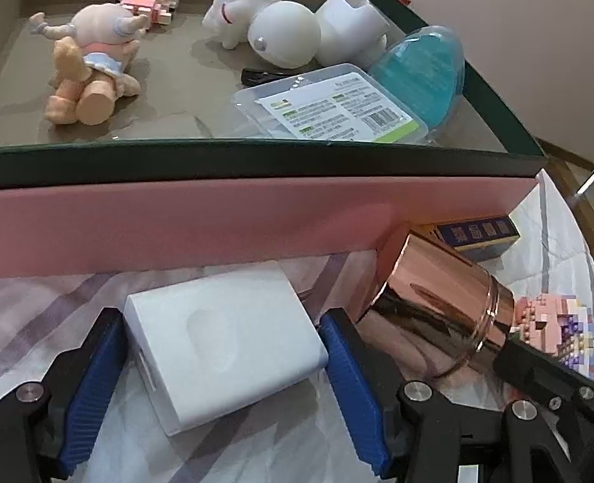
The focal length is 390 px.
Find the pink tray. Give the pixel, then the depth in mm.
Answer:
(134,229), 108 mm

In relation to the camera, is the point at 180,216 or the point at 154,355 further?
the point at 180,216

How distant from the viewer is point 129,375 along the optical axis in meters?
0.107

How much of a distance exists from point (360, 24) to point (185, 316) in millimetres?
202

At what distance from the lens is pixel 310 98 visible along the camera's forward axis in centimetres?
15.9

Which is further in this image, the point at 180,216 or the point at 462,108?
the point at 462,108

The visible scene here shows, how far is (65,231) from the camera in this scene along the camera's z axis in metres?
0.099

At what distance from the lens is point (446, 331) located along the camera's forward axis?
0.117 metres

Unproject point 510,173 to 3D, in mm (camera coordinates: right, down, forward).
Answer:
(102, -29, 160)

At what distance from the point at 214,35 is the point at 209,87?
0.218 ft

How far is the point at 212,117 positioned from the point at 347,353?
0.134 metres

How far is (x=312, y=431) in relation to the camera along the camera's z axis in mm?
118

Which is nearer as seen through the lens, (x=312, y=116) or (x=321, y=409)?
(x=321, y=409)

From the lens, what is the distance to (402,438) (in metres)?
0.072

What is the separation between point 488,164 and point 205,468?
0.152 meters

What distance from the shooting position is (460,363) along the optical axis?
0.399 ft

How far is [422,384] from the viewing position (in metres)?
0.084

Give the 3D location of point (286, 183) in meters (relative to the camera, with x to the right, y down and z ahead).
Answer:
(-0.003, -0.017, 0.113)

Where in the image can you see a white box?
(222, 345)
